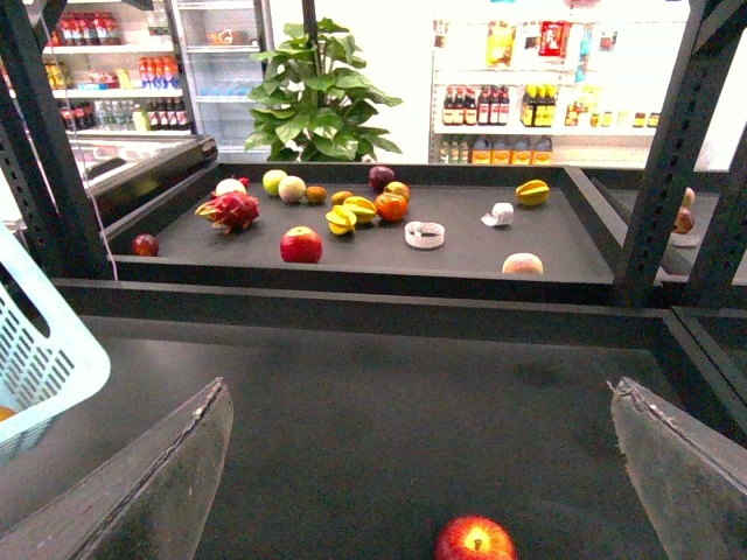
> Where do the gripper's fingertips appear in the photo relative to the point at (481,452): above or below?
above
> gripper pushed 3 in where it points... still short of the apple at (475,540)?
yep
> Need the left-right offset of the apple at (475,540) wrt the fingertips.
8.7 cm right
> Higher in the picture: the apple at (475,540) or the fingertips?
the fingertips
